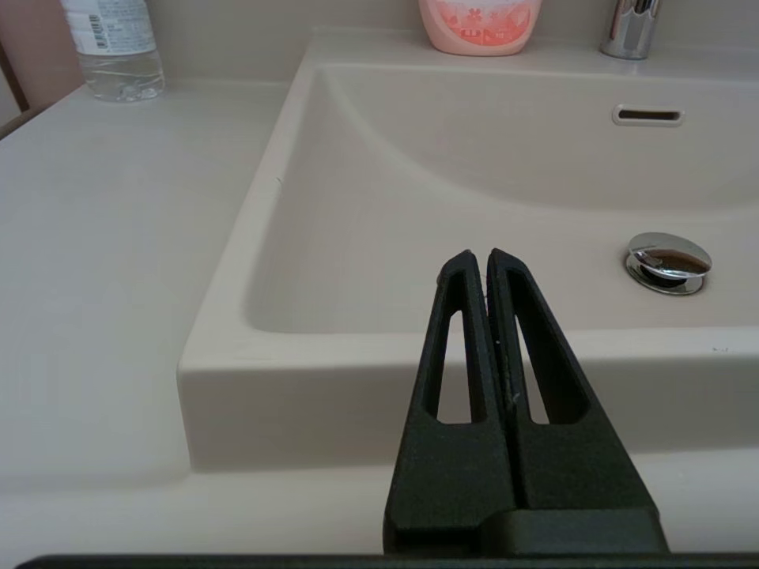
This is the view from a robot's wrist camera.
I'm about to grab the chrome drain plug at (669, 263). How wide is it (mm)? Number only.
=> 63
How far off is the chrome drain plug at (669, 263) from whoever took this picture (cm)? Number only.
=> 42.7
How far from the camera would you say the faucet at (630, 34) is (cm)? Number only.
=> 49.5
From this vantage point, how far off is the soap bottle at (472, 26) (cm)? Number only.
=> 45.7
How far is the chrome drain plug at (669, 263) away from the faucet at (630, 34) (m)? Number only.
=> 0.236
